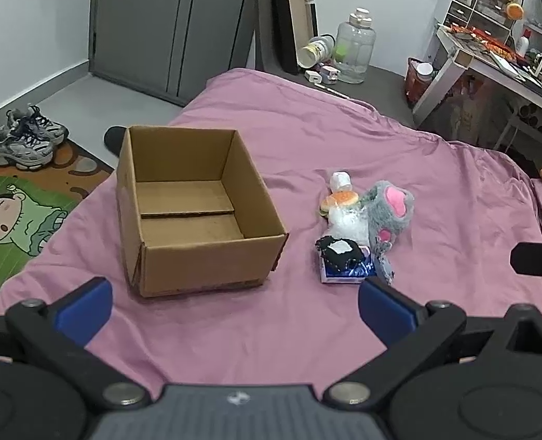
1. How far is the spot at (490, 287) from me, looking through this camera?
Depth: 55.5 cm.
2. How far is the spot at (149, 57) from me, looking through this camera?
Depth: 154.7 cm.
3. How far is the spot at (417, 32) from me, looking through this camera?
Depth: 118.7 cm.
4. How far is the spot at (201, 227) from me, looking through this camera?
Depth: 51.8 cm.
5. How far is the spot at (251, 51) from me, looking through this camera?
Depth: 141.1 cm.
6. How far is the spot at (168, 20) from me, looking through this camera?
Depth: 141.4 cm.
